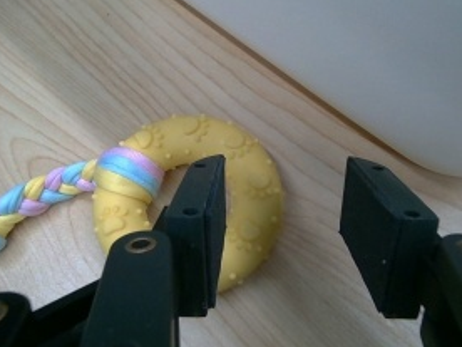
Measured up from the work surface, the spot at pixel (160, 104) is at 0 centimetres.
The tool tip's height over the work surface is 3 centimetres.
